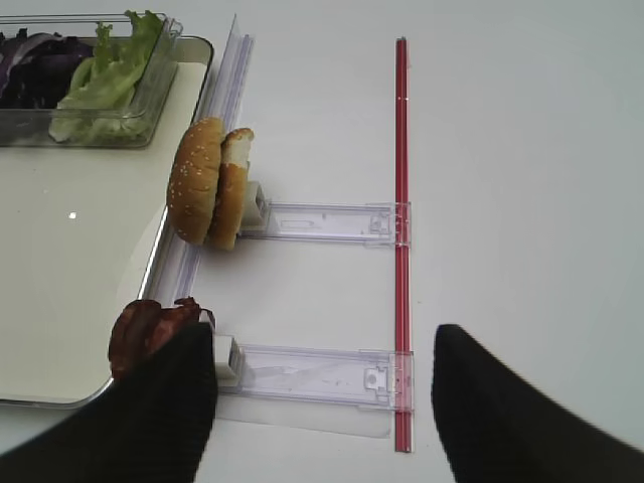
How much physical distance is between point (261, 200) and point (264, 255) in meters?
0.039

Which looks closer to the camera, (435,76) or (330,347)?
(330,347)

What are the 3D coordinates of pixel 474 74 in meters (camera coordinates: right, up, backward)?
(0.131, 0.132, -0.432)

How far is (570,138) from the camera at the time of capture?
387mm

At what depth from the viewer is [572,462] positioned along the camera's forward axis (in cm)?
6.1

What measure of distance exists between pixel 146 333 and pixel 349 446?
12.8 cm

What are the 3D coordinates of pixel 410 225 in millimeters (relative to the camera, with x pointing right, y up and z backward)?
(61, 0, -350)

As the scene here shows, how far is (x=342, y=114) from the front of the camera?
1.368 feet

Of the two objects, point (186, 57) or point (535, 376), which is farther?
point (186, 57)

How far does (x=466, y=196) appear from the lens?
1.180ft

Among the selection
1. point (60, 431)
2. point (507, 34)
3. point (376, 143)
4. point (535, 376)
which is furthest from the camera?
point (507, 34)

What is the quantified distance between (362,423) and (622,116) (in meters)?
0.317

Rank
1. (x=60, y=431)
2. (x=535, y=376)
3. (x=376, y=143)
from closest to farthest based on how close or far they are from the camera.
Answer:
(x=60, y=431) < (x=535, y=376) < (x=376, y=143)

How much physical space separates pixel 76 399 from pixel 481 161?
320 mm

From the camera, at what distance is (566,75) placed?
0.425 metres

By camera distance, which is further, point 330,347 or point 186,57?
point 186,57

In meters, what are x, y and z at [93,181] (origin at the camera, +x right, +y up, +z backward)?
(-0.184, 0.036, -0.393)

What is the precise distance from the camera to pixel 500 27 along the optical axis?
465mm

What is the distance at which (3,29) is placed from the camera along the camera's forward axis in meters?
0.473

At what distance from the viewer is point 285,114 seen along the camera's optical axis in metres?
0.422

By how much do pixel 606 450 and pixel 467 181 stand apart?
1.041 feet

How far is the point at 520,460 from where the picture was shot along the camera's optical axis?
6.3 cm
